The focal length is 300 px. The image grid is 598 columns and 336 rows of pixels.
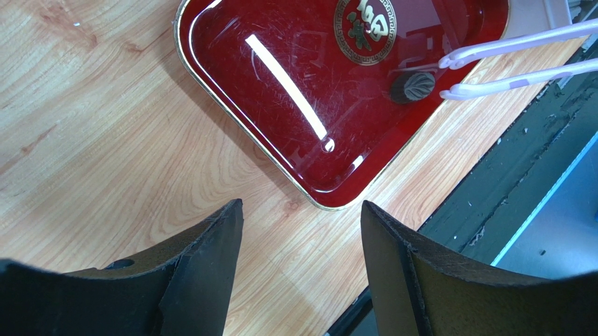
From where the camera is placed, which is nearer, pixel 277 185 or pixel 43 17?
pixel 43 17

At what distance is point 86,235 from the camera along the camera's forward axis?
17.5 centimetres

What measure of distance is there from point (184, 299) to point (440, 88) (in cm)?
25.0

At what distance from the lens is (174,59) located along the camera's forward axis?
17.6 centimetres

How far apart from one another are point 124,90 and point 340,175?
0.154m

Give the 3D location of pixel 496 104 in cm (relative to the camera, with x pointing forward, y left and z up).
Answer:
(30.1, -19.4, 6.7)

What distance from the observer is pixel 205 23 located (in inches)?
6.95

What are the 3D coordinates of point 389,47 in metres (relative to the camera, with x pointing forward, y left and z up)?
(0.232, -0.067, 0.095)

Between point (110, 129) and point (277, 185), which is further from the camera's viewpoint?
point (277, 185)

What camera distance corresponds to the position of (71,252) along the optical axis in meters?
0.174

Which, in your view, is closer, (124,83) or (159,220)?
(124,83)

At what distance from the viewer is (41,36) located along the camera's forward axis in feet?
0.491

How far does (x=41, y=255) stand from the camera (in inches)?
6.61

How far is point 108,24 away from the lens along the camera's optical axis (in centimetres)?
15.9

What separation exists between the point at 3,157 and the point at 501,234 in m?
0.428

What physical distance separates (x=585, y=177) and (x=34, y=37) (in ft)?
1.858

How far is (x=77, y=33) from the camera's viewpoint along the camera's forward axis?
155 millimetres

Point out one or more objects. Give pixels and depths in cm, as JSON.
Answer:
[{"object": "red tray", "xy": [231, 91], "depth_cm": 19.0}]
